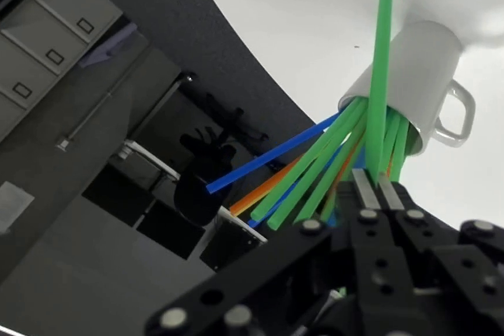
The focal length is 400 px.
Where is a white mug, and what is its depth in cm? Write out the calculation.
Location: (426, 48)
Opposite edges: (413, 23), (439, 140)
Span in the image = √((439 − 413)² + (140 − 23)²) = 120 px
Actual span ≈ 11.3 cm
Distance from the camera = focal length × actual span ÷ span in the image = 400 × 11.3 ÷ 120 = 37.7 cm
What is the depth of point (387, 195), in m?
0.148
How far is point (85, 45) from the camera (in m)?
2.848
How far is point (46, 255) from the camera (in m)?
3.037
